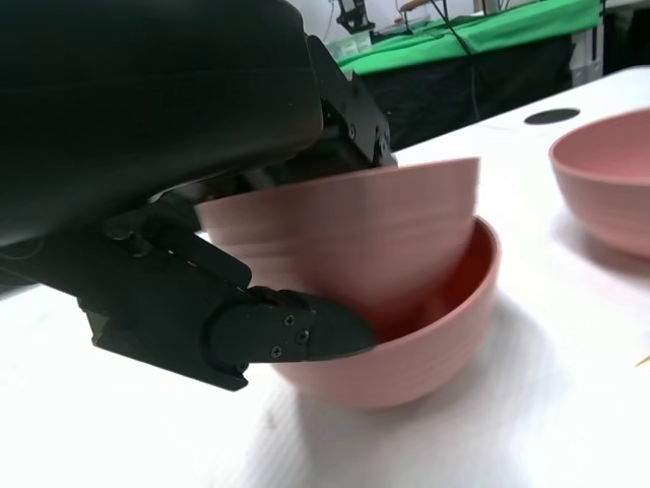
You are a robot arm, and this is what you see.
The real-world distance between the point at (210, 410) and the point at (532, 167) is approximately 329 mm.
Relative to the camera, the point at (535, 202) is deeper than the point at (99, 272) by 222 mm.
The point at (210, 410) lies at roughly 208 mm from the camera.
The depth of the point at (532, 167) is 362 mm.
